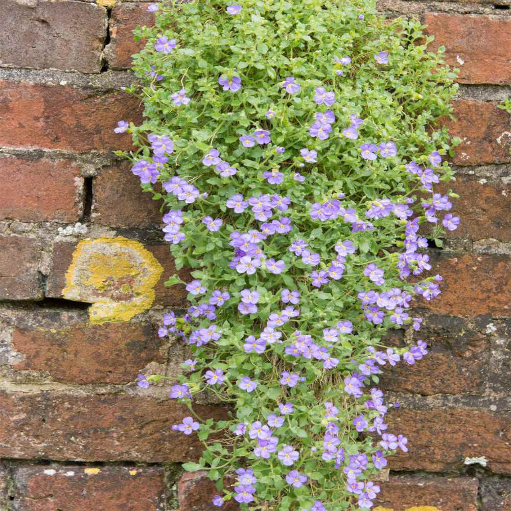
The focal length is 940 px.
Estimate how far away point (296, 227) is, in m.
1.251
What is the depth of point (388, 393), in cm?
139.9
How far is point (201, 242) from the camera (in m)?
1.263
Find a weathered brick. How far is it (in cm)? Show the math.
Pixel: (88, 352)
Opposite edges: (15, 350), (160, 352)
Span in the image = √((160 − 15)² + (352 − 350)²) = 145 px
Physical span ≈ 21.5 cm
Depth = focal length × physical span ÷ span in the image = 940 × 21.5 ÷ 145 = 139.4 cm
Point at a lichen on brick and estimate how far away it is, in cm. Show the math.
Pixel: (112, 278)
Opposite edges: (66, 274), (156, 282)
Span in the image = √((156 − 66)² + (282 − 274)²) = 90 px
Physical span ≈ 13.3 cm
Depth = focal length × physical span ÷ span in the image = 940 × 13.3 ÷ 90 = 138.9 cm
